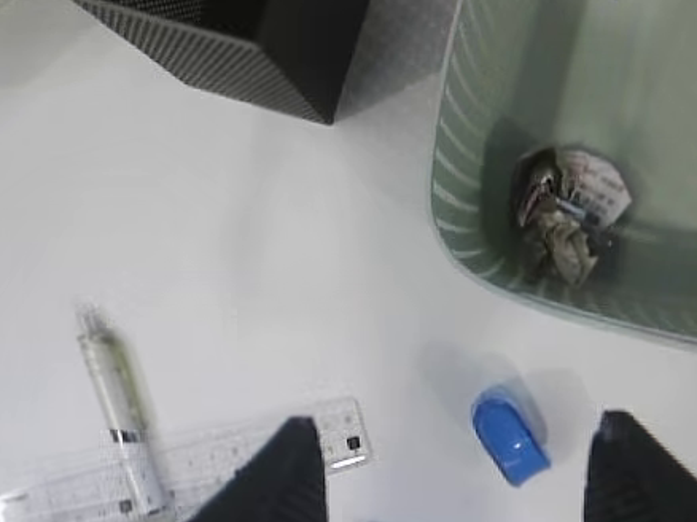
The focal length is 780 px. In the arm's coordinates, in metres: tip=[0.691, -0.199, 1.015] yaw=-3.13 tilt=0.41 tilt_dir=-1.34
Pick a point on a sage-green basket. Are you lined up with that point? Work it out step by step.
Sage-green basket: pixel (471, 112)
Where the gripper would land: (490, 317)
Gap right in the image ≈ -0.006 m
Gap up in the image ≈ 0.085 m
Image right, in the arm's axes = (cos(yaw), sin(yaw)) = (cos(-3.13), sin(-3.13)) = (-1.000, -0.012)
Image up, in the arm's axes = (-sin(yaw), cos(yaw)) = (0.012, -1.000)
Move = gap right × image right + gap up × image up = -0.006 × (-1.000, -0.012) + 0.085 × (0.012, -1.000) = (0.007, -0.085) m
Target = tip + move = (0.691, -0.199) + (0.007, -0.085) = (0.698, -0.284) m
Distance to move = √(0.007² + (-0.085)²) = 0.085 m
Lined up (within 0.02 m)? 0.085 ≥ 0.02, so no
